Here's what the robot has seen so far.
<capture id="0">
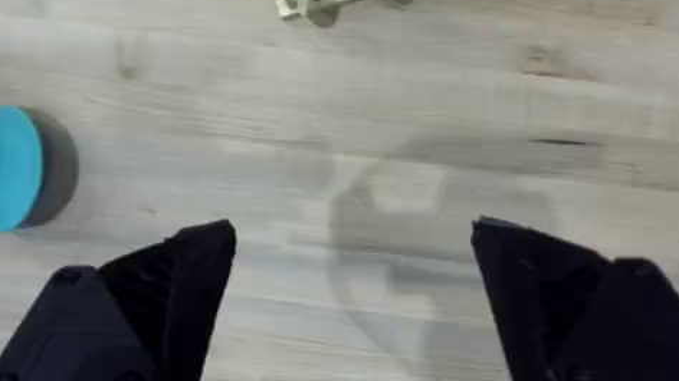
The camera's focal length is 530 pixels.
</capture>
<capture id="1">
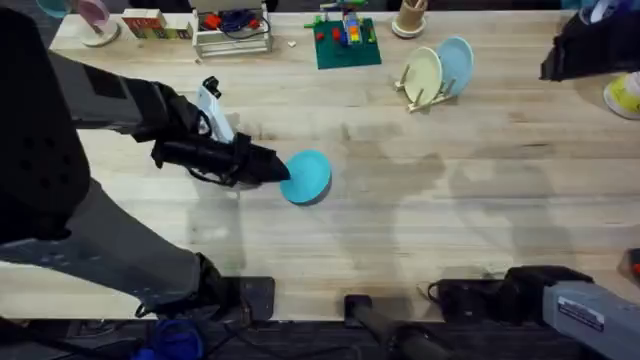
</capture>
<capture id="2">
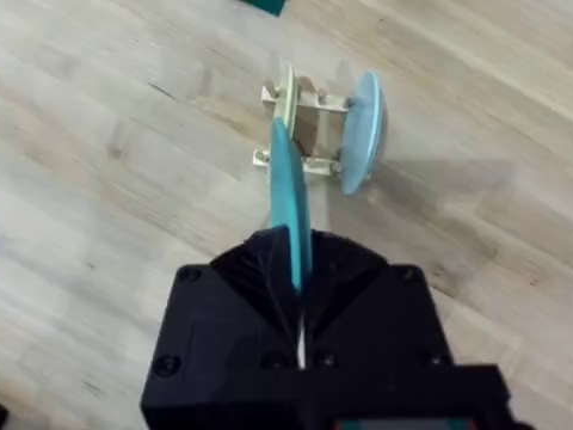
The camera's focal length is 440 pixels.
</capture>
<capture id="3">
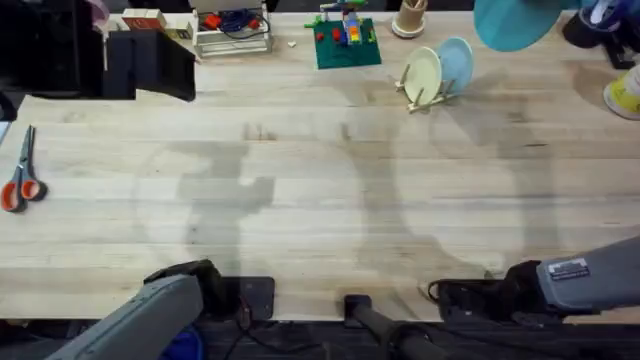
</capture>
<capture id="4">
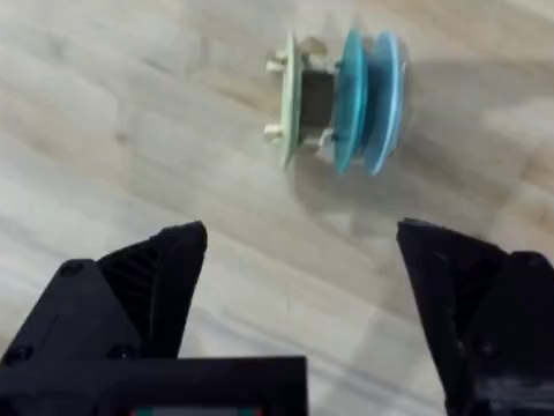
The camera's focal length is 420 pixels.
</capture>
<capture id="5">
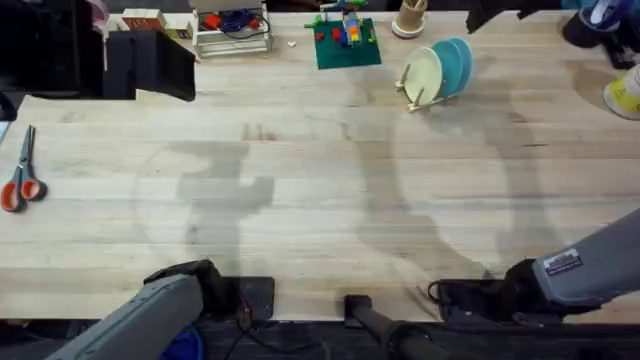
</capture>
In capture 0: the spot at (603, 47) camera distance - 0.474 m.
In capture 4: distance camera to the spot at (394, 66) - 0.282 m.
